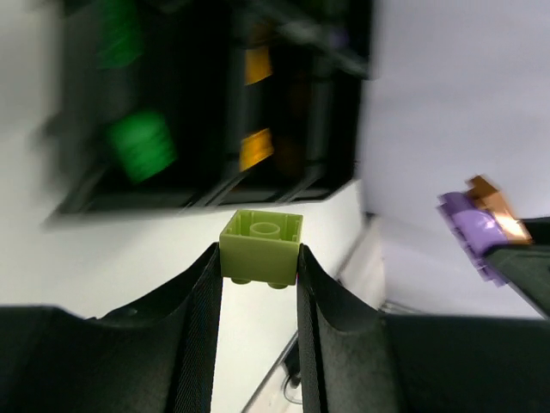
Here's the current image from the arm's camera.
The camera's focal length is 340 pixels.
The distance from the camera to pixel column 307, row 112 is 36.2 centimetres.
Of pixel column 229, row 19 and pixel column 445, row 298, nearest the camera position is pixel column 229, row 19.
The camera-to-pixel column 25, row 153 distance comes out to 22.1 centimetres.
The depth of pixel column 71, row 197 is 21.2 centimetres.
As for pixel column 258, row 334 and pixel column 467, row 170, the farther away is pixel column 467, row 170.
